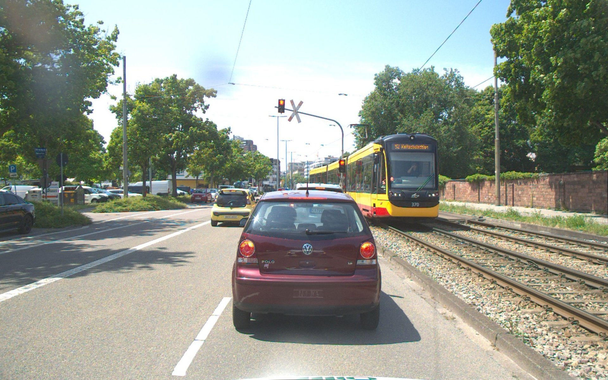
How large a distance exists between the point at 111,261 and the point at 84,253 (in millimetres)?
1732

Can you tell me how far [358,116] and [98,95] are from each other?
5629 cm

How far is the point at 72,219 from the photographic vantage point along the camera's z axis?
73.2 feet

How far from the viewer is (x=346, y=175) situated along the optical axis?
32719mm

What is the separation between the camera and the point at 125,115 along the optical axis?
37.8m

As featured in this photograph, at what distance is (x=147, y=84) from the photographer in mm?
40878

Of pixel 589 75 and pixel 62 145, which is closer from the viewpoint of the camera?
pixel 589 75

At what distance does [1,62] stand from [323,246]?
55.6ft

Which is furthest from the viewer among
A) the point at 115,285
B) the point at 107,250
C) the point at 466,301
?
the point at 107,250

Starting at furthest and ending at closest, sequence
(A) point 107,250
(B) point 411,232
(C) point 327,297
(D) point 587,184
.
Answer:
(D) point 587,184, (B) point 411,232, (A) point 107,250, (C) point 327,297

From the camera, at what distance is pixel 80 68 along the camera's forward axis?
21.0 meters

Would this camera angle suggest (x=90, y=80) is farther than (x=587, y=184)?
No

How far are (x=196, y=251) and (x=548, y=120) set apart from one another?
66.0 ft

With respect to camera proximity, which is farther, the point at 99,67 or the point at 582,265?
the point at 99,67

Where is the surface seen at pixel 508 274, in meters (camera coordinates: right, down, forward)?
(3.79, 1.58, 9.71)

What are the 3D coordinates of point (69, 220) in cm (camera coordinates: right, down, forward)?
(-1032, 140, 2202)

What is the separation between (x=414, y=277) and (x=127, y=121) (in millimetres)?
35798

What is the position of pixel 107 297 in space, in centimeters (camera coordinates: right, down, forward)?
(-277, 144, 702)

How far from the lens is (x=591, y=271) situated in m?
9.78

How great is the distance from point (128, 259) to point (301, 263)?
6.65m

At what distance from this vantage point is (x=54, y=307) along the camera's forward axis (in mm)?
6419

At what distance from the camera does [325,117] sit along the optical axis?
3020 cm

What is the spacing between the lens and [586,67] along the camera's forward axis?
65.3ft
